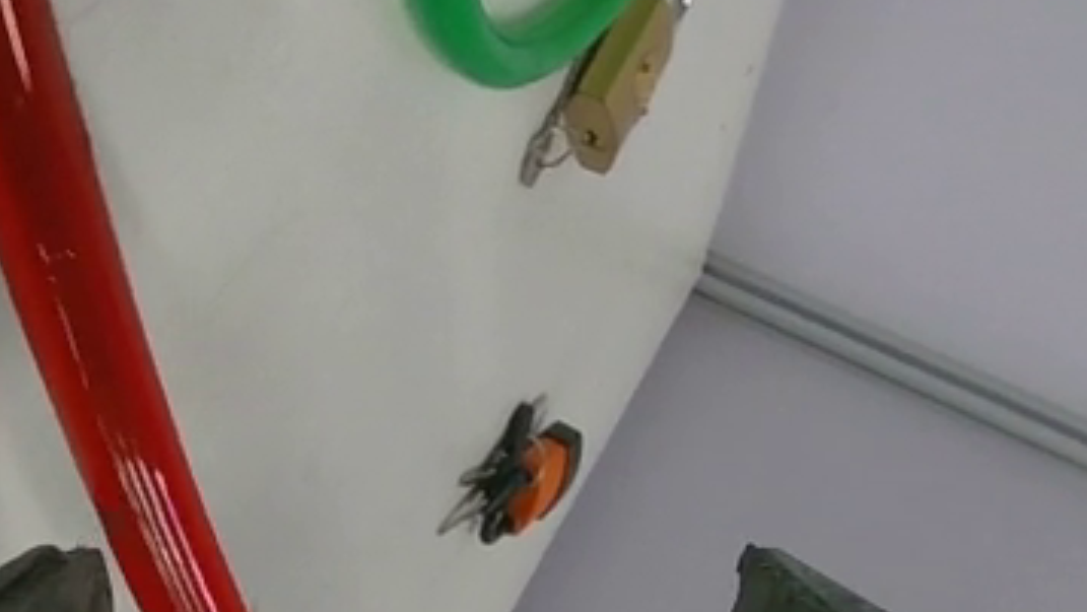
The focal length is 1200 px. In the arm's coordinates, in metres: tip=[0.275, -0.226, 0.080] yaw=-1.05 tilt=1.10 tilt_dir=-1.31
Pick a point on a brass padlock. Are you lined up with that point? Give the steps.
Brass padlock: at (610, 95)
Where the gripper would land if lowered straight down: (7, 364)
Offset right in the picture: about 0.192 m
Offset up in the picture: about -0.125 m, ignoring height (the point only appears above the landing spot because of the viewpoint)
Picture right, in the arm's axes = (cos(yaw), sin(yaw)) = (cos(-1.05), sin(-1.05)) = (0.498, -0.867)
Picture up, in the arm's axes = (-sin(yaw), cos(yaw)) = (0.867, 0.498)
Move = offset right * picture right + offset up * picture up = 0.192 * (0.498, -0.867) + (-0.125) * (0.867, 0.498) = (-0.013, -0.229) m
Target = tip + move = (0.275, -0.226) + (-0.013, -0.229) = (0.262, -0.455) m
Distance to move = sqrt((-0.013)^2 + (-0.229)^2) = 0.229 m
Lined up (within 0.02 m)? 0.229 >= 0.02, so no
